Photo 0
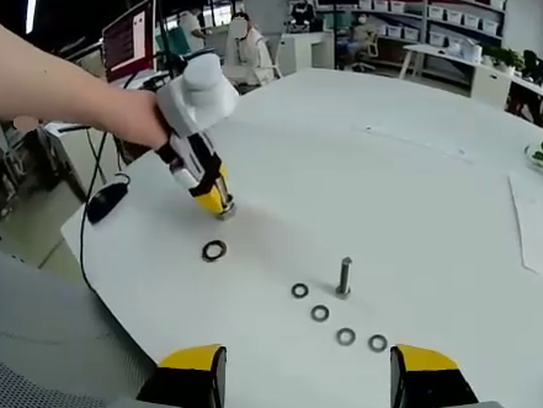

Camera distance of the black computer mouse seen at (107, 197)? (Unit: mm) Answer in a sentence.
The camera sees the black computer mouse seen at (107, 197) at a depth of 473 millimetres.
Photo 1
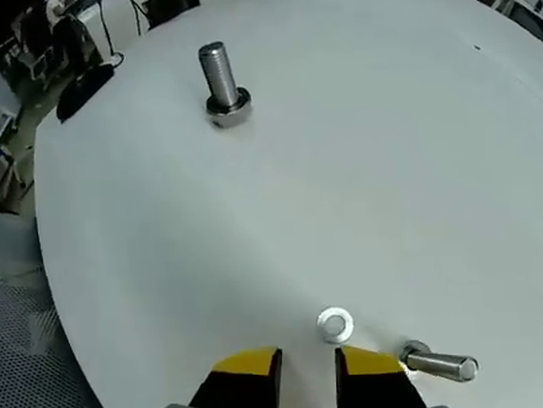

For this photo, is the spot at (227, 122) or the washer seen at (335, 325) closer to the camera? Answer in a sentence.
Of the spot at (227, 122) and the washer seen at (335, 325), nearest the camera position is the washer seen at (335, 325).
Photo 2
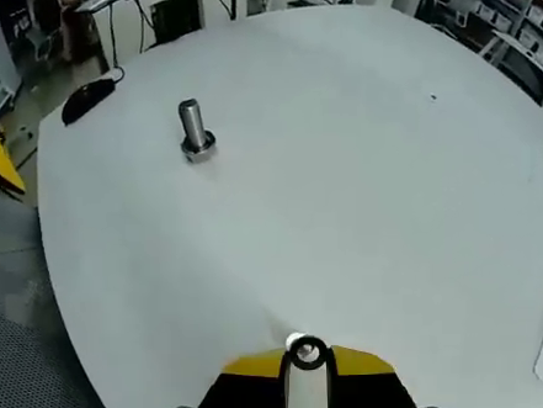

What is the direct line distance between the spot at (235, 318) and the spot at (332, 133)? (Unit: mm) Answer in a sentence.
The distance from the spot at (235, 318) to the spot at (332, 133) is 222 millimetres.
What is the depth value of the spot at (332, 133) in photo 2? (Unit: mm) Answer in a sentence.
Relative to the camera, the spot at (332, 133) in photo 2 sits at a depth of 289 millimetres.
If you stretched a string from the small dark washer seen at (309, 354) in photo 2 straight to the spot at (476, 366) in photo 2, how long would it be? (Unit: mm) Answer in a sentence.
The small dark washer seen at (309, 354) in photo 2 and the spot at (476, 366) in photo 2 are 183 millimetres apart.
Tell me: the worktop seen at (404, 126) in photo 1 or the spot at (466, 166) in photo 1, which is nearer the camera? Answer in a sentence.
Between the worktop seen at (404, 126) in photo 1 and the spot at (466, 166) in photo 1, the lens is nearest to the spot at (466, 166) in photo 1.
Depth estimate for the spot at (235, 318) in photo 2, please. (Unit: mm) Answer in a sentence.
The spot at (235, 318) in photo 2 sits 183 millimetres from the camera.
